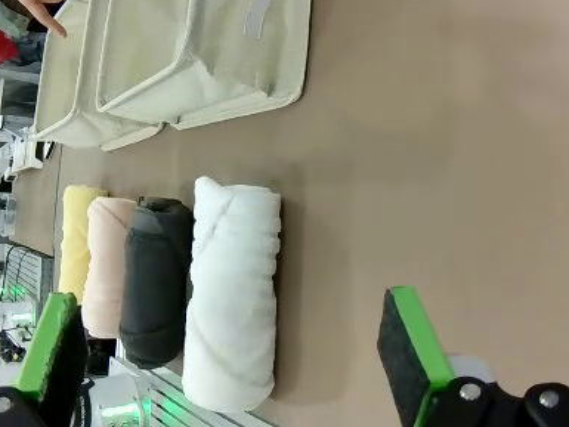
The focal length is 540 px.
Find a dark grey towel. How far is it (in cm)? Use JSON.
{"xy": [160, 228], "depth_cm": 61.4}
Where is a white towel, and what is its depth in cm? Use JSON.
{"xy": [232, 306], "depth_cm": 46.0}
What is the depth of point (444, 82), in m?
0.373
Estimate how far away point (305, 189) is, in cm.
49.3
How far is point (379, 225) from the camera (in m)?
0.410
